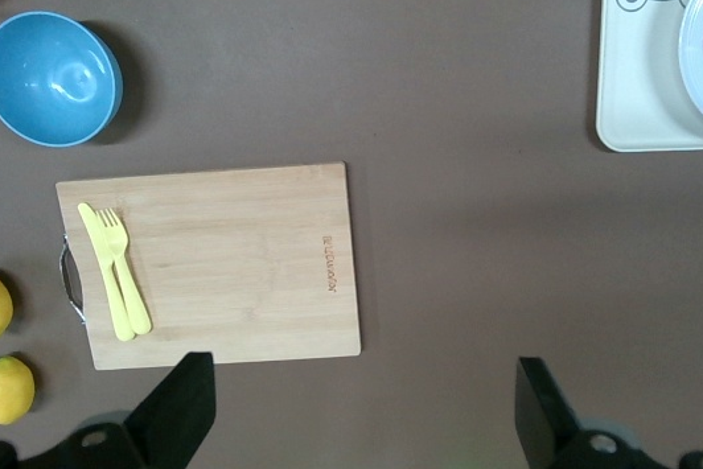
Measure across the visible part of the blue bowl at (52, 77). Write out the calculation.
True size ≈ 13.1 cm
Edge pixels: (4, 123), (93, 35)
Apparent size = √((93 − 4)² + (123 − 35)²) = 125 px
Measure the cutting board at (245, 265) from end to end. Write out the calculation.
True size ≈ 32.4 cm
Edge pixels: (80, 277), (351, 258)
Apparent size = √((351 − 80)² + (277 − 258)²) = 272 px
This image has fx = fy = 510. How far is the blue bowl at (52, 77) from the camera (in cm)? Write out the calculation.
Depth = focal length × true size / apparent size = 510 × 13.1 / 125 = 53.4 cm
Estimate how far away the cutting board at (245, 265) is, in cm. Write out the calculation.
Depth = focal length × true size / apparent size = 510 × 32.4 / 272 = 60.8 cm
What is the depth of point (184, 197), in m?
0.586
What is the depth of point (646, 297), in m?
0.630
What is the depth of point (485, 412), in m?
0.662
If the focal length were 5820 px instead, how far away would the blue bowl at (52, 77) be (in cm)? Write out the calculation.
Depth = focal length × true size / apparent size = 5820 × 13.1 / 125 = 609.9 cm
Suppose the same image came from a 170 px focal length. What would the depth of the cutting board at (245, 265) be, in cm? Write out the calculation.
Depth = focal length × true size / apparent size = 170 × 32.4 / 272 = 20.2 cm
